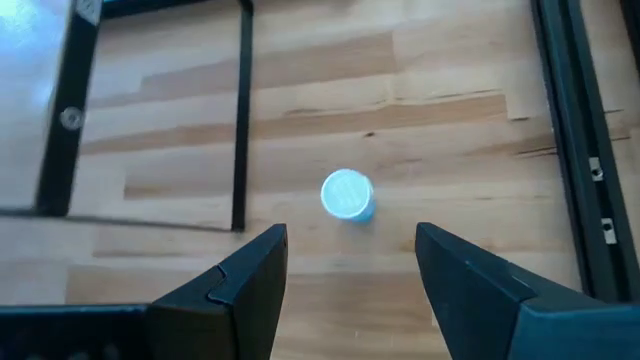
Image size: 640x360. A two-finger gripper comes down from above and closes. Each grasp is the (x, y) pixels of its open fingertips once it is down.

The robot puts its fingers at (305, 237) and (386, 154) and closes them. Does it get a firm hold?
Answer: Yes

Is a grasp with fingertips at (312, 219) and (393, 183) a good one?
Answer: Yes

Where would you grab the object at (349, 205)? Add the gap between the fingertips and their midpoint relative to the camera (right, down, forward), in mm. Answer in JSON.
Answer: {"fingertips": [[321, 225], [384, 178]], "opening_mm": 49, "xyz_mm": [16, 14, 202]}

